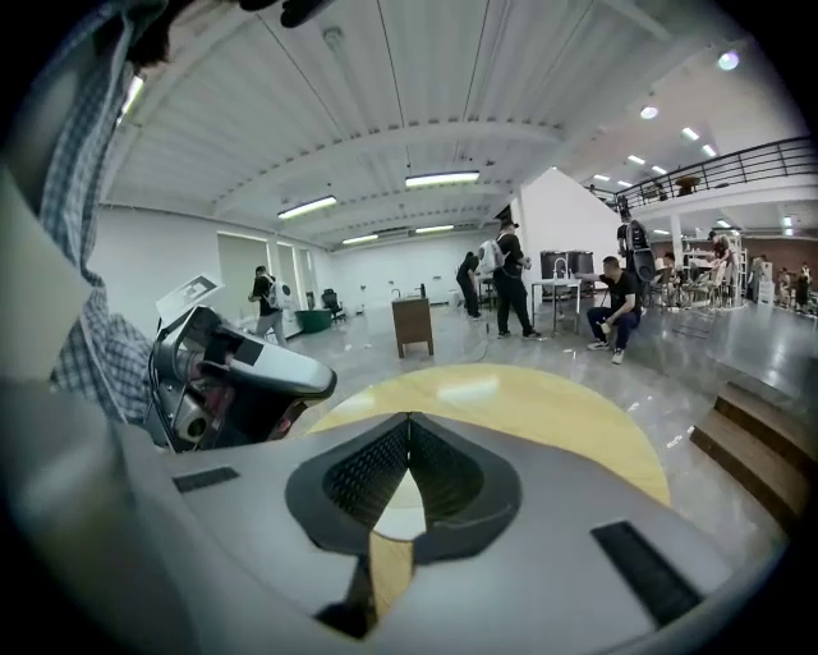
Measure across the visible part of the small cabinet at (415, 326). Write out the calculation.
True span ~ 44.0 cm
Opposite edges: (395, 329), (431, 325)
Span in pixels = sqrt((431 - 395)**2 + (329 - 325)**2) = 36 px
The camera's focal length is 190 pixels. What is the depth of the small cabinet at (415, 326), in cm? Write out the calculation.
Depth = focal length * true span / span in pixels = 190 * 44.0 / 36 = 232.2 cm
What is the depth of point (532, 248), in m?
3.220
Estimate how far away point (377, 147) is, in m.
1.877
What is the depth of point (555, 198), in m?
3.116
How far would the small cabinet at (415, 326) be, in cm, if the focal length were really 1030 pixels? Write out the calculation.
Depth = focal length * true span / span in pixels = 1030 * 44.0 / 36 = 1258.9 cm
